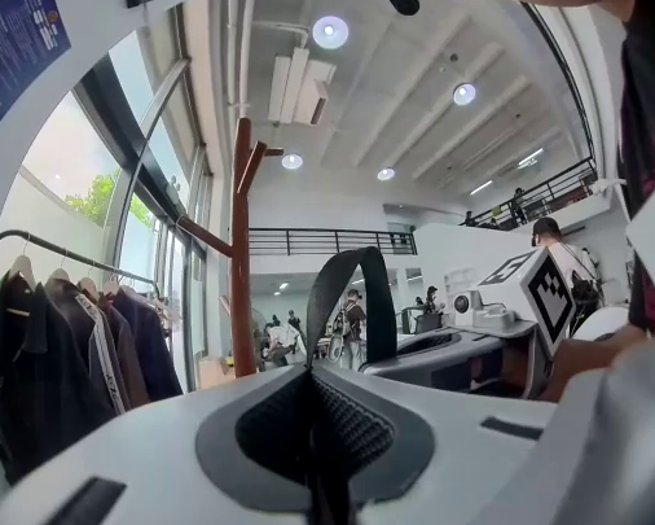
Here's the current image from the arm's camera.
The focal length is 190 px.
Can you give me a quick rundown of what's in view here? It's a bright, high-ceilinged indoor space with tall windows on the left and a railed upper level at the back. Dark clothes hang on a rail at the left near a reddish-brown wooden stand, and a light grey surface with a black strap fills the foreground. A white block with a black-and-white square pattern is on the right, with people beyond.
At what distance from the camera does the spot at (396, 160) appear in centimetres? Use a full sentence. Measured from the camera, the spot at (396, 160) is 577 centimetres away.
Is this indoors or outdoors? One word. Indoors
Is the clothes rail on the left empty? No, several dark garments are hanging on it.
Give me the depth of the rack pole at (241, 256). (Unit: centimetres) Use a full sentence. In camera coordinates, the rack pole at (241, 256) has a depth of 27 centimetres.
